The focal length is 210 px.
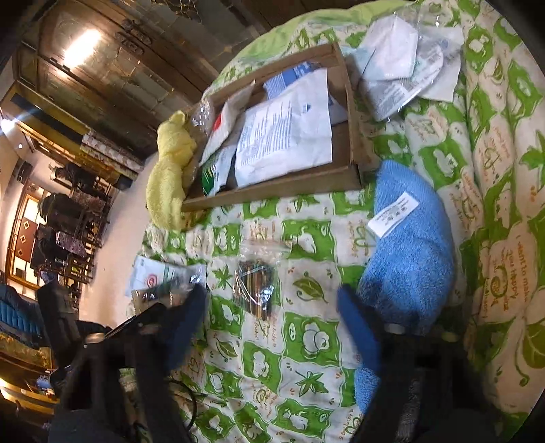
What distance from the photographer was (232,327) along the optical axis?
18.5 centimetres

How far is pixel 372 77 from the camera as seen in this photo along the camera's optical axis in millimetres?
162

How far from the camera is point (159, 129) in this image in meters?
0.265

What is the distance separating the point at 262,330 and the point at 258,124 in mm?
197

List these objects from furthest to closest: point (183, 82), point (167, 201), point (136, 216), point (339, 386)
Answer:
point (136, 216) > point (183, 82) > point (167, 201) > point (339, 386)

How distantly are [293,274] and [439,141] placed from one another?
0.541 ft

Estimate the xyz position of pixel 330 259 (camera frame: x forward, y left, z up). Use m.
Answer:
(0.150, -0.043, -0.022)

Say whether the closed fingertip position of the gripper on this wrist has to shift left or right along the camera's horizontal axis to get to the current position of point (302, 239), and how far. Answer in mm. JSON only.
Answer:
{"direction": "right", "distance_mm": 24}

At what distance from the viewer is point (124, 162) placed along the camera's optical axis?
195.0 centimetres

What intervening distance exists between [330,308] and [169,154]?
261 mm

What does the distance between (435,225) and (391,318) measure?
0.212 feet

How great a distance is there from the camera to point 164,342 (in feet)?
0.227

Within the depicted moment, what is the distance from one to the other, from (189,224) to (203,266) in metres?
0.071

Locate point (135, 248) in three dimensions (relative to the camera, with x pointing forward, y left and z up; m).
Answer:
(1.526, 1.182, -0.164)

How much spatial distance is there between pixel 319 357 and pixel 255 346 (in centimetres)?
6.1

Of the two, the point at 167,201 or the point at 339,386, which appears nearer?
the point at 339,386

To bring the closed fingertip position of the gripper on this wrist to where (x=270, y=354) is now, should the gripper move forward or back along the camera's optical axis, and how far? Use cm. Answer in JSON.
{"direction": "forward", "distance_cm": 2.3}

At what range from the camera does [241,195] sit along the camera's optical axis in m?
0.191

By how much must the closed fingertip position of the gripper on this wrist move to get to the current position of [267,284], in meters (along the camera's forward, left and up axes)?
(0.046, 0.005, -0.010)

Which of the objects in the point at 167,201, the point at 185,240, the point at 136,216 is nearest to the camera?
the point at 167,201

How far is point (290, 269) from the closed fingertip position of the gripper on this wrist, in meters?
0.039

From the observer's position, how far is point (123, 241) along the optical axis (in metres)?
1.773

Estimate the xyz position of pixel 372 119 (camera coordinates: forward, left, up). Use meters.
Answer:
(0.169, -0.100, 0.108)

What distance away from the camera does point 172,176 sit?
0.748 ft

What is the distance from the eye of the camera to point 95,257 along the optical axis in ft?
8.037

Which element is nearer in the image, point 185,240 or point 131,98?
point 185,240

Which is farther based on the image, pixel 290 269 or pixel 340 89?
pixel 340 89
